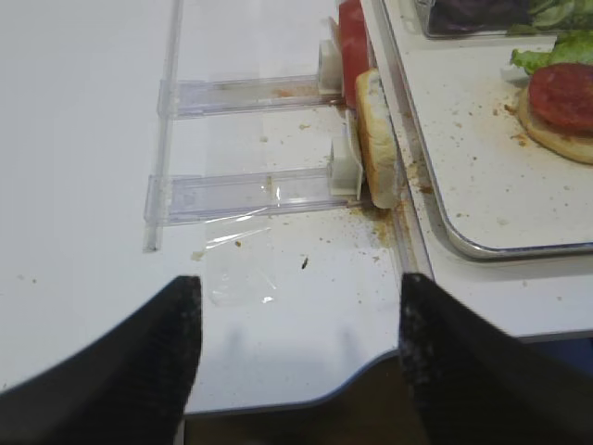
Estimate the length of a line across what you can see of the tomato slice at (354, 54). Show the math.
Real size: about 1.8 cm
Edges: (342, 55), (367, 53)
Apparent size = sqrt((367 - 342)^2 + (55 - 53)^2) = 25 px
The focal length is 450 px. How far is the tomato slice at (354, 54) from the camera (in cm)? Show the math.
Depth = focal length * real size / apparent size = 450 * 1.8 / 25 = 32.4 cm
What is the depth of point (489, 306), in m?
0.281
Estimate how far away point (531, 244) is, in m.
0.301
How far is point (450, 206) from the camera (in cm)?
31.9
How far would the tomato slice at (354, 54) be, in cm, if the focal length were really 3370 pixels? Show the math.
Depth = focal length * real size / apparent size = 3370 * 1.8 / 25 = 242.6 cm
